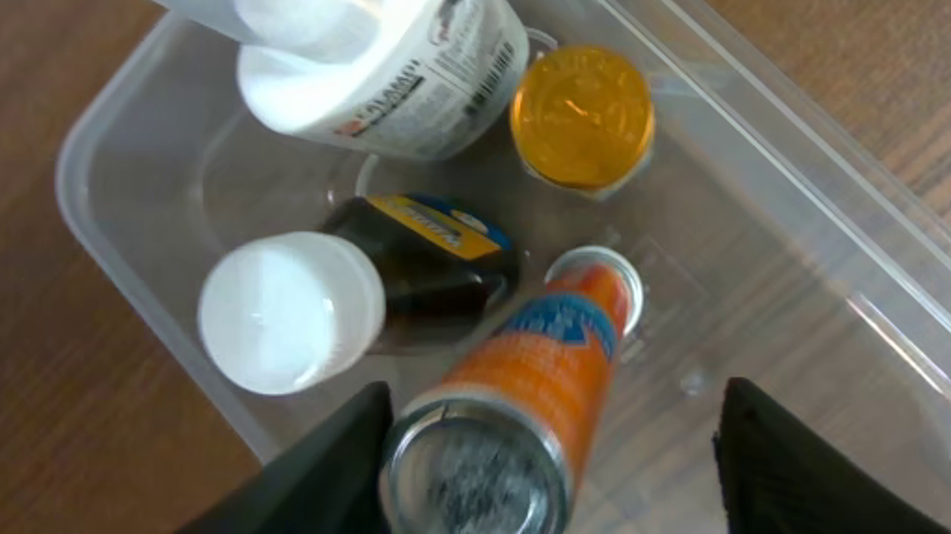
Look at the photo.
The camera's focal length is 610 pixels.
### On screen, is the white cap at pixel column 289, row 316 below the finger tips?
No

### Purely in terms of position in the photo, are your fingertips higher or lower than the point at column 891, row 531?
Higher

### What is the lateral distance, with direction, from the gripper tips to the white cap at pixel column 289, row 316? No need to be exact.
Left 5 cm

